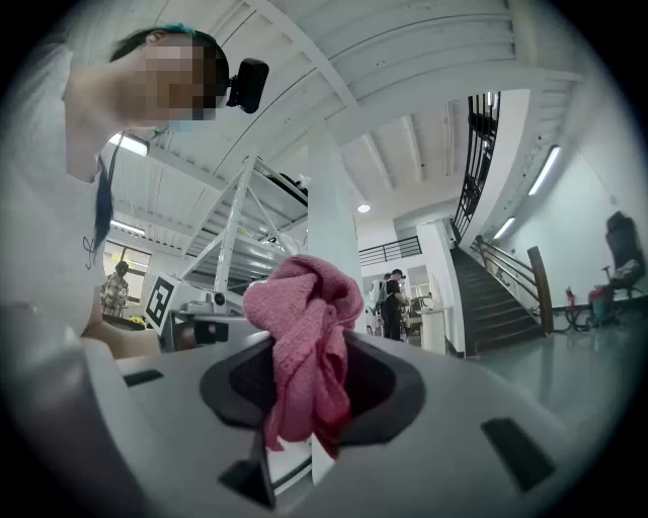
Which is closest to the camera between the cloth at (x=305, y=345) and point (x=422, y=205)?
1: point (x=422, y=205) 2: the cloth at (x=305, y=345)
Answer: 2: the cloth at (x=305, y=345)
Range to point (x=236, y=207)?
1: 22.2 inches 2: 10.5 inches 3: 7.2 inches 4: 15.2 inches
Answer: 1: 22.2 inches
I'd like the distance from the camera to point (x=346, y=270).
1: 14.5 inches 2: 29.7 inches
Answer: 2: 29.7 inches
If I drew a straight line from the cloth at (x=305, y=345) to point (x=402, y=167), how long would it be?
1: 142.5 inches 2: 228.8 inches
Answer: 2: 228.8 inches
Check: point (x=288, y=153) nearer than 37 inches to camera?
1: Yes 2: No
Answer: 2: No
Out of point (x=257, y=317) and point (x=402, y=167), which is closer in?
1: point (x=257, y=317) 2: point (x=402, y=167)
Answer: 1: point (x=257, y=317)
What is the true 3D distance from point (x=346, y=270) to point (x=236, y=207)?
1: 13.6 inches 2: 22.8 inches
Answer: 2: 22.8 inches
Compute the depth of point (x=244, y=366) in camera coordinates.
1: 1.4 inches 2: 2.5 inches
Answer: 2: 2.5 inches
